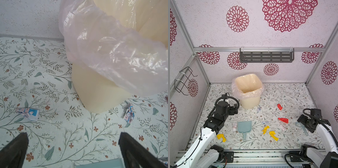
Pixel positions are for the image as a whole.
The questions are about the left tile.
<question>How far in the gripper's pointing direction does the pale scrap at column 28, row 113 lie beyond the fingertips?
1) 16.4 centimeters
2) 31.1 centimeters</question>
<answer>1</answer>
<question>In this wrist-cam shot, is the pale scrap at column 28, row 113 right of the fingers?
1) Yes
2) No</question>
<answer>2</answer>
